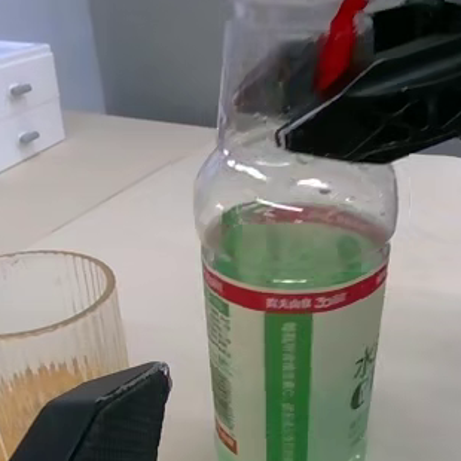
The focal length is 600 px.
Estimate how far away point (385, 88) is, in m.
0.144
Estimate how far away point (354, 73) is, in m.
0.146
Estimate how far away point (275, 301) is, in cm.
18.2
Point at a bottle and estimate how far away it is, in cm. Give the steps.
Position in the image: (269, 368)
Edges: (201, 237), (390, 237)
Size in pixels = 390 - 201 = 189 px
Actual size ≈ 5.8 cm
Depth = focal length · actual size / size in pixels = 600 · 5.8 / 189 = 18.4 cm
